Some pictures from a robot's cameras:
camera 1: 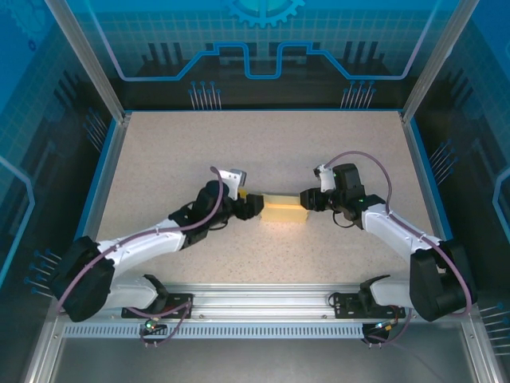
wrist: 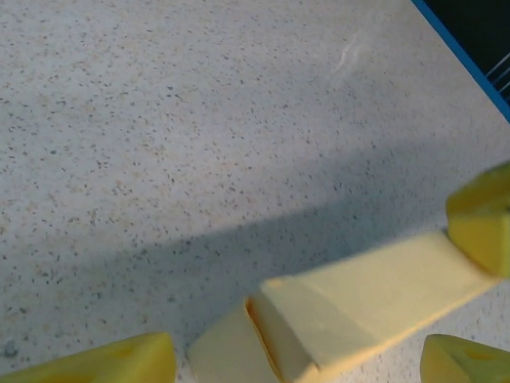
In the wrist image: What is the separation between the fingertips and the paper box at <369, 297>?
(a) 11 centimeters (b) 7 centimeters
b

